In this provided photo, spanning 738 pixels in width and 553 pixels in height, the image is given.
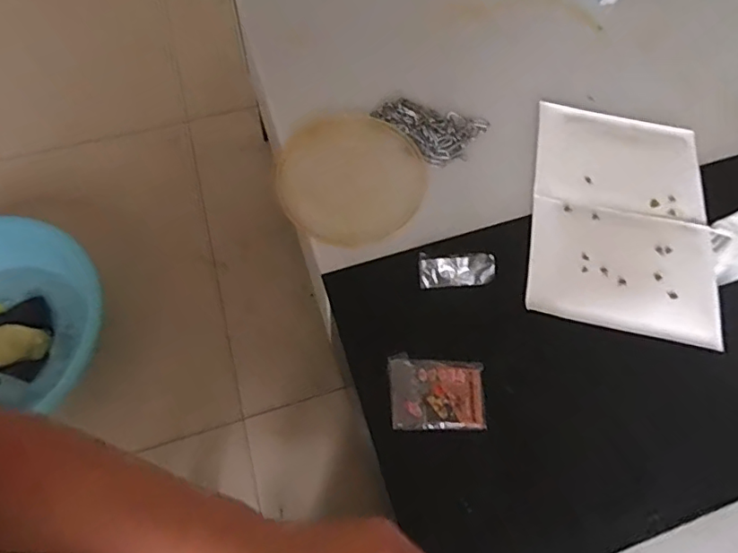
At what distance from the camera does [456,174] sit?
0.544m

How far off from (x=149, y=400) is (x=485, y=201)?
2.103 feet

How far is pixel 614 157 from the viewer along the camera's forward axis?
1.827 feet

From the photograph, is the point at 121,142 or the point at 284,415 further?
the point at 121,142

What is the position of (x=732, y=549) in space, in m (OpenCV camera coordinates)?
(0.265, 0.195, 0.428)

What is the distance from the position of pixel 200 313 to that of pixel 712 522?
754 millimetres

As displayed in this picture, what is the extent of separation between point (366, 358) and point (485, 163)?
0.231 m

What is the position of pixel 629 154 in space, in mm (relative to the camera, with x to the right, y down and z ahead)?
(273, -131, 559)

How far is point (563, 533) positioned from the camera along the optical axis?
443 millimetres

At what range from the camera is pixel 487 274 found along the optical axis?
499 mm

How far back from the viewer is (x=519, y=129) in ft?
1.853

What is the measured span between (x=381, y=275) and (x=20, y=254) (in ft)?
2.326

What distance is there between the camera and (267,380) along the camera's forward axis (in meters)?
0.891

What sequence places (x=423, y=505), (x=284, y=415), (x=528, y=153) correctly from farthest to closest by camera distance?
(x=284, y=415), (x=528, y=153), (x=423, y=505)

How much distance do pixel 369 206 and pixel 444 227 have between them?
76 millimetres

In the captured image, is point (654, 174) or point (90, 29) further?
point (90, 29)

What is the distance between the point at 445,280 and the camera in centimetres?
50.0

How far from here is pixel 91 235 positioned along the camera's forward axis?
104.0 cm

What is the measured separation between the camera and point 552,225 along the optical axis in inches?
20.74

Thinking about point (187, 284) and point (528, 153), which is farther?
point (187, 284)

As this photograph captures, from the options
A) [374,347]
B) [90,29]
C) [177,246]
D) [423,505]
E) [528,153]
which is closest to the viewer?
[423,505]

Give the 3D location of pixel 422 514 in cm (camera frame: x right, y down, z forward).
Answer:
(4.1, 18.0, 44.6)

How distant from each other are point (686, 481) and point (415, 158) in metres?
0.359
